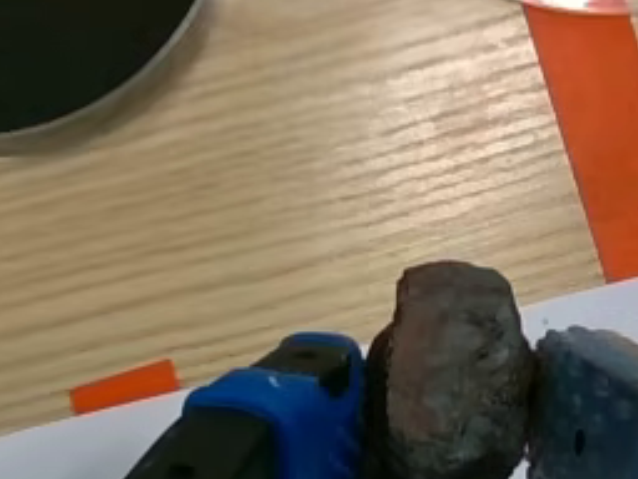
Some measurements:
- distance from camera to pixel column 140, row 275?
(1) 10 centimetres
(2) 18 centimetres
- 2
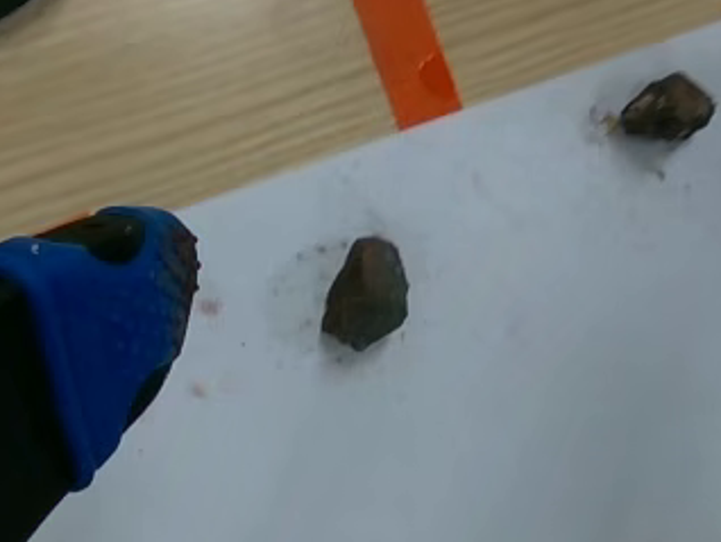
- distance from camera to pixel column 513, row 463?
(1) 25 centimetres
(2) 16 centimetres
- 1
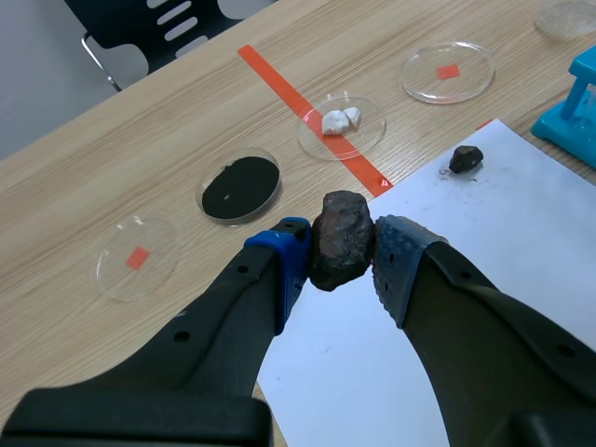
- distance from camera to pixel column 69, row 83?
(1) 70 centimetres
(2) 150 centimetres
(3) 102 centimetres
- 3
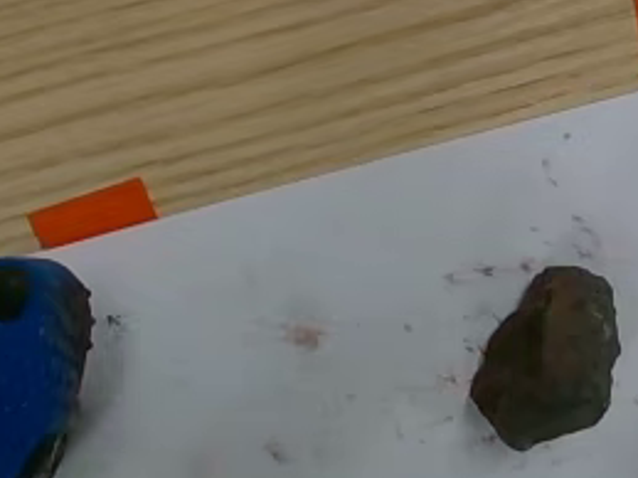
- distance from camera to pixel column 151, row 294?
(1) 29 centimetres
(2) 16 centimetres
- 2
